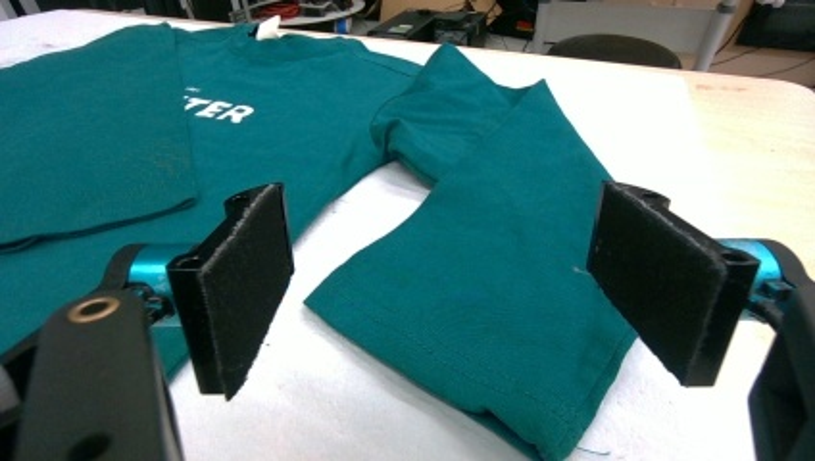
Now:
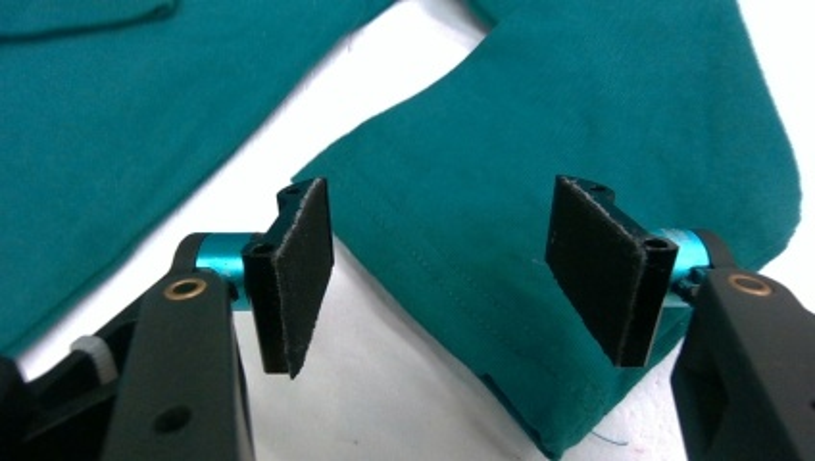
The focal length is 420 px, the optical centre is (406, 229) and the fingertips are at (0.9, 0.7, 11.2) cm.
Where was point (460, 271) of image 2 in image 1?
[448, 345]
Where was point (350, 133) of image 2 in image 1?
[345, 263]
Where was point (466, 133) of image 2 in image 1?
[431, 253]
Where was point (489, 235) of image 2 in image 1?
[464, 317]
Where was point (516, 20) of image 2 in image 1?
[451, 177]
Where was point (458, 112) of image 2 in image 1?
[422, 241]
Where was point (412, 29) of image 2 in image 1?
[376, 195]
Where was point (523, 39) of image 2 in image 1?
[459, 188]
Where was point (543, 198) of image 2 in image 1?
[497, 287]
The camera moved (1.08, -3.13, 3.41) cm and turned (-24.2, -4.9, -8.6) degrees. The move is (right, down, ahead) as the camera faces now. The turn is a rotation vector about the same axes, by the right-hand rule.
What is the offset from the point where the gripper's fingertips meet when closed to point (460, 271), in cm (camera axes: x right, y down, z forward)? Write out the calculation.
Match in image 1: (448, 345)
Lens distortion: small
Corrected for the turn = (448, 345) rotated by (24.2, 4.9, 8.6) degrees = (479, 173)
Parallax in y = 173 - 271 = -98 px
Pixels from centre = 173 - 229 = -56 px
Depth = (focal length * move down - pixels from centre * move ahead) / parallax = (420 * (-3.13) - (-56) * 3.41) / (-98) = (-1314.6 - (-190.96)) / (-98) = -1123.64 / (-98) = 11.5 cm
Right of the camera = (x - centre x) * depth / focal length = (460 - 406) * 11.5 / 420 = 1.5 cm
Down from the camera = (y - centre y) * depth / focal length = (271 - 229) * 11.5 / 420 = 1.1 cm
Offset = (right, down, depth) - fingertips = (1.5, 1.1, 11.5) - (0.9, 0.7, 11.2) = (0.6, 0.4, 0.3) cm
Between the fingers? yes
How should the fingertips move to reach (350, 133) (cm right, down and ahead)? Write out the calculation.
Match in image 1: (345, 263)
Lens distortion: small
Corrected for the turn = (345, 263) rotated by (24.2, 4.9, 8.6) degrees = (388, 73)
Parallax in y = 73 - 133 = -60 px
Pixels from centre = 73 - 229 = -156 px
Depth = (focal length * move down - pixels from centre * move ahead) / parallax = (420 * (-3.13) - (-156) * 3.41) / (-60) = (-1314.6 - (-531.96)) / (-60) = -782.64 / (-60) = 13.0 cm
Right of the camera = (x - centre x) * depth / focal length = (350 - 406) * 13.0 / 420 = -1.7 cm
Down from the camera = (y - centre y) * depth / focal length = (133 - 229) * 13.0 / 420 = -3.0 cm
Offset = (right, down, depth) - fingertips = (-1.7, -3.0, 13.0) - (0.9, 0.7, 11.2) = (-2.6, -3.7, 1.8) cm
Between the fingers? no
